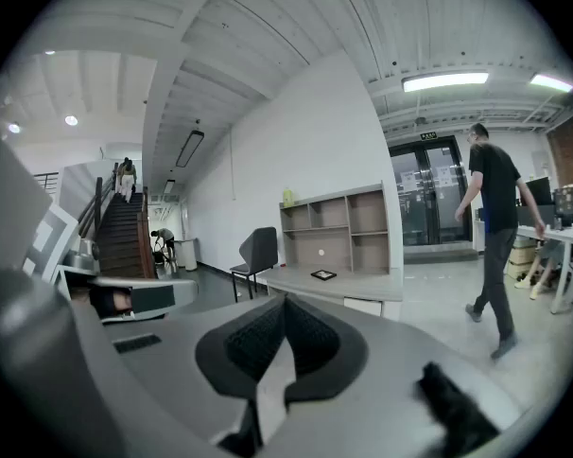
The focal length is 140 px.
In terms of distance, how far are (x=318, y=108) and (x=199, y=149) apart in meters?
2.665

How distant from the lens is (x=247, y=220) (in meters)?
1.907

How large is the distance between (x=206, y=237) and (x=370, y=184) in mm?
3209

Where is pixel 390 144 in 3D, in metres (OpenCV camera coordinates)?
(2.333, -1.895, 2.500)

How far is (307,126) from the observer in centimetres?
119.1

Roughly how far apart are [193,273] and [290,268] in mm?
2651

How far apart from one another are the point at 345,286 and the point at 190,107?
9.099 ft

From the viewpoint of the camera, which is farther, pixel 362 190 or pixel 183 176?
pixel 183 176

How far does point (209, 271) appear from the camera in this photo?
2942 mm

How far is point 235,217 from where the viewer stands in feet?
6.848

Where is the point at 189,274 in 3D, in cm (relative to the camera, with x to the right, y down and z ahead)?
(-210.4, 100.7, 268.9)

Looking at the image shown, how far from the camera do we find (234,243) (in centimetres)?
219.2

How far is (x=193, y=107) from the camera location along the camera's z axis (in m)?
1.444

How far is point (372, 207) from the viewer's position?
0.936 metres

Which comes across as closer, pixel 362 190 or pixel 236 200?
pixel 362 190

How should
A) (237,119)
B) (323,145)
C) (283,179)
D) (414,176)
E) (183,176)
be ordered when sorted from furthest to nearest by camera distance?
(183,176)
(414,176)
(237,119)
(283,179)
(323,145)

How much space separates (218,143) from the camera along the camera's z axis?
2373 millimetres
